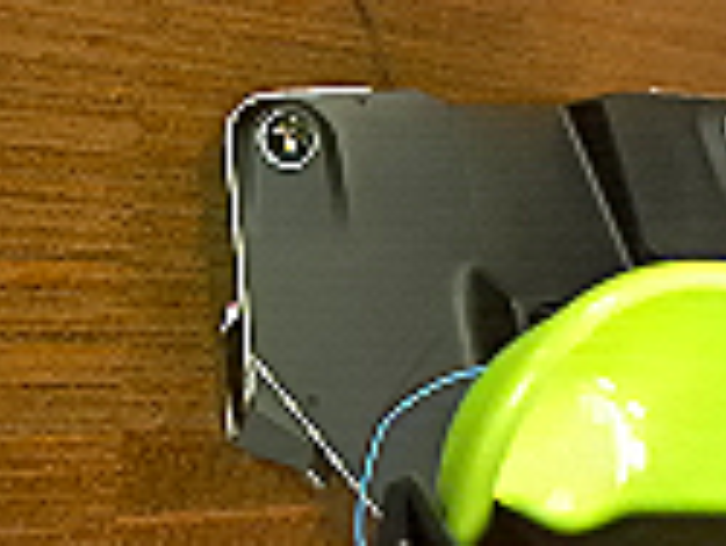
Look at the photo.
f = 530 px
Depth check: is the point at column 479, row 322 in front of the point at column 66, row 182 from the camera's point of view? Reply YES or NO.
YES
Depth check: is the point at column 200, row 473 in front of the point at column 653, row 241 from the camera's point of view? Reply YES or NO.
NO
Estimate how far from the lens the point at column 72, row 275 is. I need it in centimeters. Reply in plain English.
Maybe 68.9 cm.
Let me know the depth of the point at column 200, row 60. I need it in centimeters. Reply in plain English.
About 77.8 cm.
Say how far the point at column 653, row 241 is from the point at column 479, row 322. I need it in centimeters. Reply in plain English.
approx 24.4 cm
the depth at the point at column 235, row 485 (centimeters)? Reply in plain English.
That's 70.7 cm.
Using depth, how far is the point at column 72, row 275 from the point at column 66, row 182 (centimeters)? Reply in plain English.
Approximately 12.9 cm.
